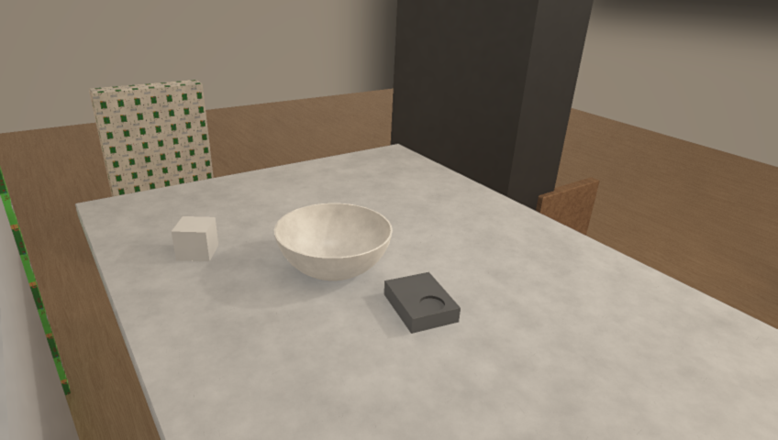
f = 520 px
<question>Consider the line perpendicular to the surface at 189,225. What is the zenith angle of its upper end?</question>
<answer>0 deg.</answer>
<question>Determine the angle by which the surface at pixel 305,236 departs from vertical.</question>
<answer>38 deg.</answer>
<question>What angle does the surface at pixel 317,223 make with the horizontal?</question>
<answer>63 deg.</answer>
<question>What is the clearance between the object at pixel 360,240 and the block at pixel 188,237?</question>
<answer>4.7 inches.</answer>
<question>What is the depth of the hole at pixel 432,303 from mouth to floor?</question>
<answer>0.2 inches.</answer>
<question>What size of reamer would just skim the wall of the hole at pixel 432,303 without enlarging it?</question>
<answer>1.5 inches.</answer>
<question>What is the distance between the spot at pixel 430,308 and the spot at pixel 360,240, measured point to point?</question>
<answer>9.0 inches.</answer>
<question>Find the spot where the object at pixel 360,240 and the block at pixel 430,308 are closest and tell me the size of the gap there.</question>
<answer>1.3 inches.</answer>
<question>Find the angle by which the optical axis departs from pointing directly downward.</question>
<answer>63 deg.</answer>
